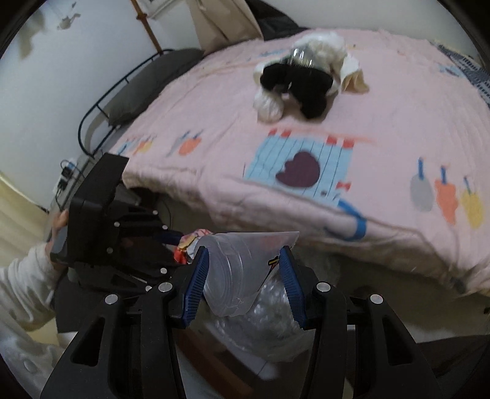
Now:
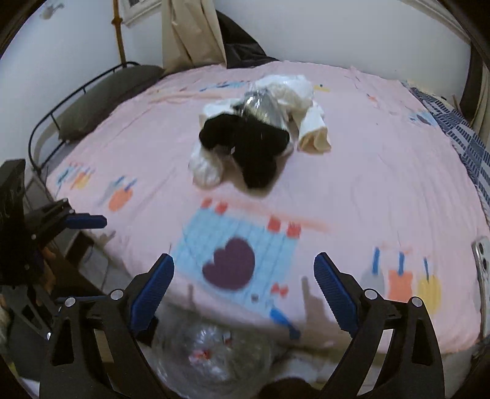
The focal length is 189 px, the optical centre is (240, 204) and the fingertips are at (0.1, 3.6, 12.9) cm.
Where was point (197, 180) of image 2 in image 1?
[261, 117]
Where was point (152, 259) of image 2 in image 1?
[227, 178]
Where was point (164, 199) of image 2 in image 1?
[233, 135]
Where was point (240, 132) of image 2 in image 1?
[293, 74]
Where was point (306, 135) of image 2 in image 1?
[346, 77]
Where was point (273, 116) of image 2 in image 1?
[316, 63]
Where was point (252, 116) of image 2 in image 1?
[299, 64]
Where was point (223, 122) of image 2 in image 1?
[277, 68]
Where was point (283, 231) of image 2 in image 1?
[340, 144]
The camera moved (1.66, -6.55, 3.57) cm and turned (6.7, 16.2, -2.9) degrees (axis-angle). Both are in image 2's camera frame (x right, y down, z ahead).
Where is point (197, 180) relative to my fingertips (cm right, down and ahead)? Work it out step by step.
In image 1: (261, 117)
Lens distortion: too large to triangulate
Depth ≈ 22.3 cm
Right of the camera ≈ -5.3 cm
Down from the camera ≈ -3.0 cm
Offset = (right, down, depth) − fingertips = (-5.3, -3.0, 22.3) − (0.1, 3.6, 12.9) = (-5.4, -6.6, 9.4) cm
Between the fingers? no
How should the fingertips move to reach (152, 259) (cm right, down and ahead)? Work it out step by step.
In image 1: (227, 178)
Lens distortion: too large to triangulate
Depth ≈ 17.9 cm
Right of the camera ≈ -9.4 cm
Down from the camera ≈ 5.8 cm
Offset = (right, down, depth) − fingertips = (-9.4, 5.8, 17.9) − (0.1, 3.6, 12.9) = (-9.5, 2.2, 5.0) cm
Between the fingers? no
